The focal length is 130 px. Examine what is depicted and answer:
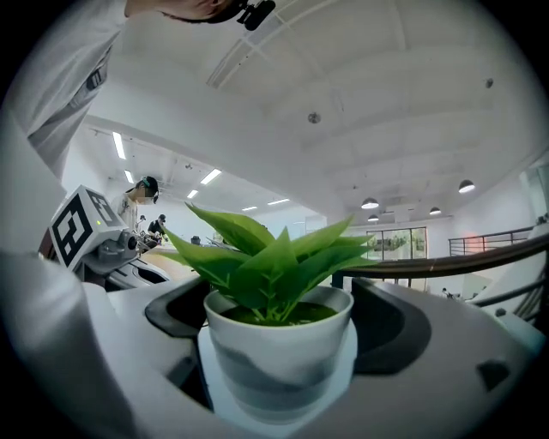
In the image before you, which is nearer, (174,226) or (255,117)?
(255,117)

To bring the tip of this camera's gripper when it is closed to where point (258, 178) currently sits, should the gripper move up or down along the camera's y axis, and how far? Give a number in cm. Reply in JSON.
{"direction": "up", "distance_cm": 76.2}

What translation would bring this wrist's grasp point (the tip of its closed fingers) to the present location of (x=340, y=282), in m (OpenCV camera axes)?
(0.321, 0.273, 0.464)

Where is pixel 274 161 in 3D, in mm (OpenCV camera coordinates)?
(-78, -1157, 2569)

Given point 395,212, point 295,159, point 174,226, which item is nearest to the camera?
point 295,159

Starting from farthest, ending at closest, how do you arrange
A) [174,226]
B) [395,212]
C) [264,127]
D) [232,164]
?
[174,226] > [395,212] > [264,127] > [232,164]

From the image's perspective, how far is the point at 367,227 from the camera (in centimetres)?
652.6

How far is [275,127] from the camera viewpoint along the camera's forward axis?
2.509 m

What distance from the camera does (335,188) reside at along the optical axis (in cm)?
514.1

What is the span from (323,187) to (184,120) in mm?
4326

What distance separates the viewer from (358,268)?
525mm

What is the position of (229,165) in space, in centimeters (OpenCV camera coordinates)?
(-74.7, -80.8, 185.7)

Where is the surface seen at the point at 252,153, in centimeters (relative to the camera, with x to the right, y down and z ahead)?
(-45.0, -113.4, 216.3)

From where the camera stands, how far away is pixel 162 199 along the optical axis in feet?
17.257

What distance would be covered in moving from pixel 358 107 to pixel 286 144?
174.2cm

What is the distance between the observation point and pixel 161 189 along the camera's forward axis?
5.079m

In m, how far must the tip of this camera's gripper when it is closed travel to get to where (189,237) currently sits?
7.963

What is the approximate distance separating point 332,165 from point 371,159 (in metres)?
1.233

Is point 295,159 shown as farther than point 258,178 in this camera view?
Yes

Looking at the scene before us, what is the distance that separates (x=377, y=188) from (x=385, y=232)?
119.30 inches

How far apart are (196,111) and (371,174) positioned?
16.964ft

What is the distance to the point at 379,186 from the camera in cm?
446.8

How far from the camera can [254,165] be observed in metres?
2.221

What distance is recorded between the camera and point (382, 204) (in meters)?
5.347

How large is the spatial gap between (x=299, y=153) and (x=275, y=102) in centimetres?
148.1

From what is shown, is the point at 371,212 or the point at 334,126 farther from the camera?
the point at 371,212

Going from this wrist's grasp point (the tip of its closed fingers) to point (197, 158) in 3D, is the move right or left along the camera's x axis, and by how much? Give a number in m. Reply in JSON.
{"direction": "left", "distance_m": 1.120}
